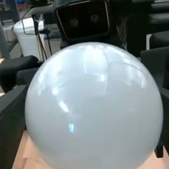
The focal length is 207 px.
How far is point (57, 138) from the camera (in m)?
0.076
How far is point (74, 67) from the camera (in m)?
0.080
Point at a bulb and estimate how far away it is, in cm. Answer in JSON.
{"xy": [93, 109], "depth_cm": 7.3}
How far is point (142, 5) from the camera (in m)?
0.745
